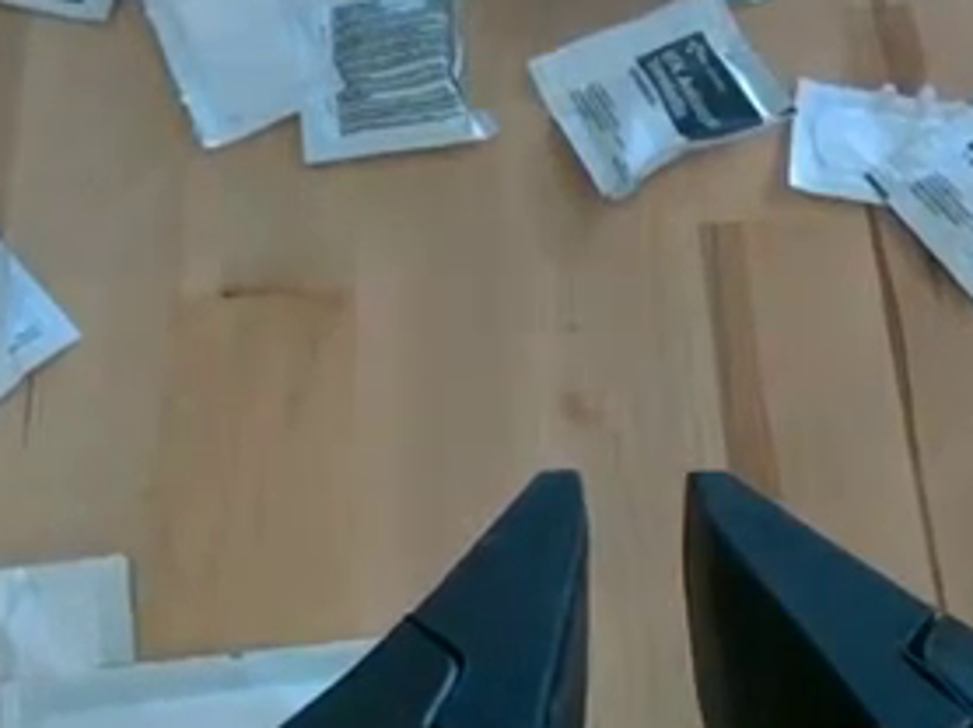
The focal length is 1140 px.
Operator: What's the actual width across the white packet @ (x=663, y=89) in centimeters? Use a full sentence.
Robot: The true width of the white packet @ (x=663, y=89) is 5.7 cm.
Operator: Depth of the white packet @ (x=663, y=89) from the viewer in centimeters? Use a full sentence.
Robot: The depth of the white packet @ (x=663, y=89) is 30.4 cm.
